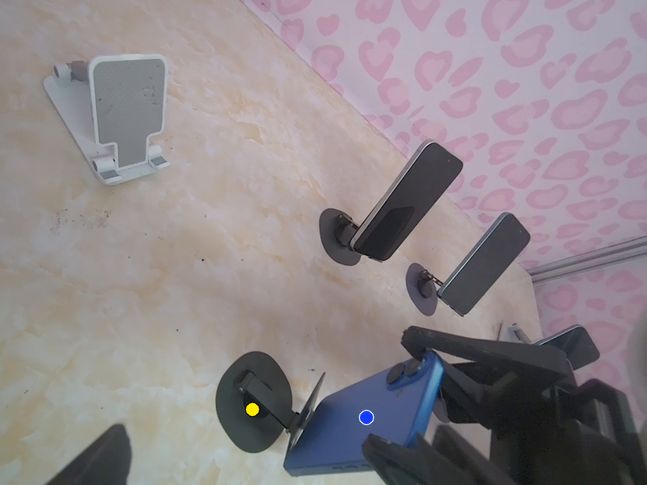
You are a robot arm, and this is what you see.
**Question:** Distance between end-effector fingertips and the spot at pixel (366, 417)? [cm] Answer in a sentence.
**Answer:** I estimate 12.6cm.

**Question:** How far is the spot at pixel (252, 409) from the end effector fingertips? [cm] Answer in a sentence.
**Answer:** It measures 23.5cm.

